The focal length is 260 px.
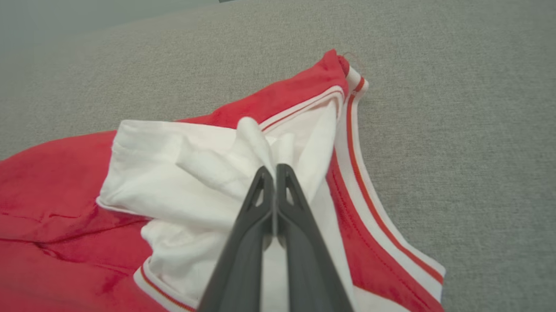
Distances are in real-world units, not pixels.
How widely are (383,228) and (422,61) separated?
0.151 m

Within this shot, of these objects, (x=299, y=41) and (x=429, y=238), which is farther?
(x=299, y=41)

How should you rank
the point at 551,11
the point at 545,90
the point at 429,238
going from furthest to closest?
the point at 551,11 > the point at 545,90 > the point at 429,238

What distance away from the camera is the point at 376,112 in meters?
0.195

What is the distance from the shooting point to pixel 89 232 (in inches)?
6.78

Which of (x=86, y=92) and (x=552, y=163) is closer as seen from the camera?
(x=552, y=163)

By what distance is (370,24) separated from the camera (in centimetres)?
25.6

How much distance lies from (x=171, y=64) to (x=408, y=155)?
0.247m

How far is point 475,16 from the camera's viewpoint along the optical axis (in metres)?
0.243

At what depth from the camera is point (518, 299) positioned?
12.8 cm

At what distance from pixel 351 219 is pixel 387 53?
0.158m

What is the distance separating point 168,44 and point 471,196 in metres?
0.328

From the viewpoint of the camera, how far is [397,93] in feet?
0.663

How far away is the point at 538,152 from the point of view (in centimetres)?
16.3

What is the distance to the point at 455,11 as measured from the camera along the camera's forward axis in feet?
0.827

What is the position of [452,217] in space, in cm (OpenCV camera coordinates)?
(9.8, 3.5, 15.0)

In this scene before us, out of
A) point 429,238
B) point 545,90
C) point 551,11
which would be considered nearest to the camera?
point 429,238

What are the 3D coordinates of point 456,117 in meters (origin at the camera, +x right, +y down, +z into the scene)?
(0.124, -0.027, 0.183)

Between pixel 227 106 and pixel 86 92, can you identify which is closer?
pixel 227 106

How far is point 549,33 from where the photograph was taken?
0.718ft

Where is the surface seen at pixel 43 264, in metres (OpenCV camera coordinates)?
(-0.157, 0.074, 0.162)

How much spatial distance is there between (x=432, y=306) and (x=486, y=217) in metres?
0.060

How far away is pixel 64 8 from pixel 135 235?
832mm
